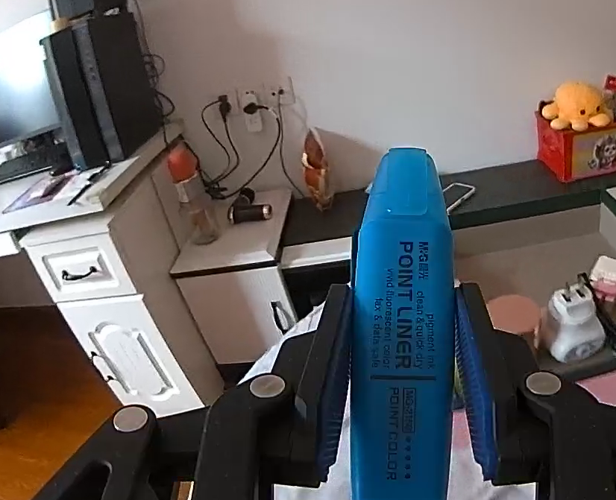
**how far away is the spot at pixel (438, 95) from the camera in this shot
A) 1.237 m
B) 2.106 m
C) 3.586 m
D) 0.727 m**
A

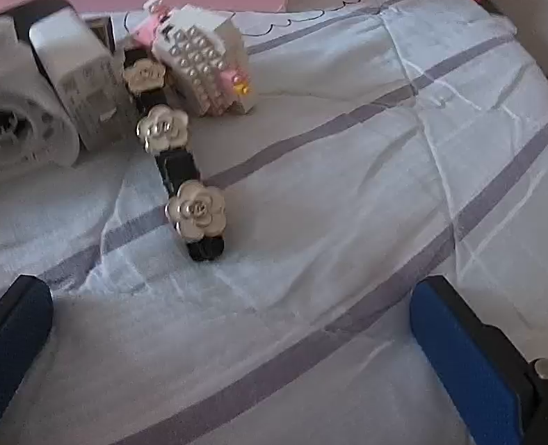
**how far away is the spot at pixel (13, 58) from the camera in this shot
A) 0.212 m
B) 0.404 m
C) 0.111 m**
C

